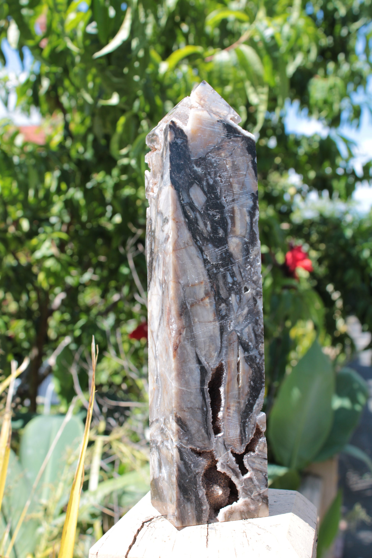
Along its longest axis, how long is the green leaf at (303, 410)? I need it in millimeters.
200 mm
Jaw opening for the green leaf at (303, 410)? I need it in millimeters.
93 mm
